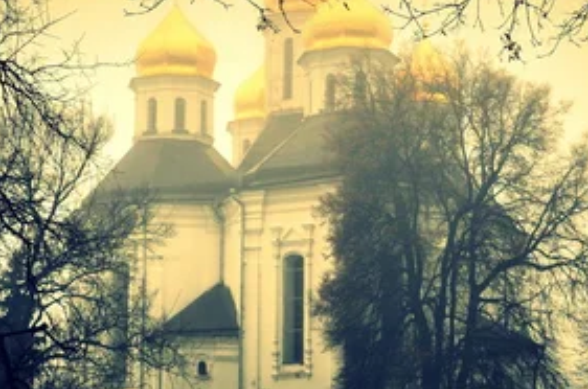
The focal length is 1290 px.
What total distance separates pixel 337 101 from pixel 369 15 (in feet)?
46.1

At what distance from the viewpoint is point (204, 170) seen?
47.1 meters

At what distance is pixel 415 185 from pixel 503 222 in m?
2.31

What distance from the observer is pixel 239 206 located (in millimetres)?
43238

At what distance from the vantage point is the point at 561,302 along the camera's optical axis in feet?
96.1

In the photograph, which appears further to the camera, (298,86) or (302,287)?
(298,86)

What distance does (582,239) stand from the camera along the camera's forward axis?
29.1 meters

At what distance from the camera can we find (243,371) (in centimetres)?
4144

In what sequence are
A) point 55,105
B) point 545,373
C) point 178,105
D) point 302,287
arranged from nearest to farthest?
point 55,105 < point 545,373 < point 302,287 < point 178,105

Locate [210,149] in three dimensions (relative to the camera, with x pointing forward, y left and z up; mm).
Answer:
(49511, 3209, 1724)

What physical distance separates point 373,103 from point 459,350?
21.3 feet

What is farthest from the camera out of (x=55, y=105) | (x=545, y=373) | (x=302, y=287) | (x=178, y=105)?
(x=178, y=105)

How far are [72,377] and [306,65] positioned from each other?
25237 millimetres

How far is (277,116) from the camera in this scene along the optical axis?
50233 mm

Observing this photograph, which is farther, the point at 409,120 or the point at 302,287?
the point at 302,287

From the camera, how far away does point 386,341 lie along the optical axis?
97.6 ft

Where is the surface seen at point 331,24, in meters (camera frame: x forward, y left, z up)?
(46.34, -1.35, 6.11)

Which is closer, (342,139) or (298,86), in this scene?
(342,139)

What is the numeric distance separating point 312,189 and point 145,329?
16000 mm

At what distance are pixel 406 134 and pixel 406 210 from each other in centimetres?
181

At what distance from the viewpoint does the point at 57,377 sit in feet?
72.2

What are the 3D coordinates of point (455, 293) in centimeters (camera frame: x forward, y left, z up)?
(2979, -373, -230)

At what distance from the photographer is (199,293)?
144 feet
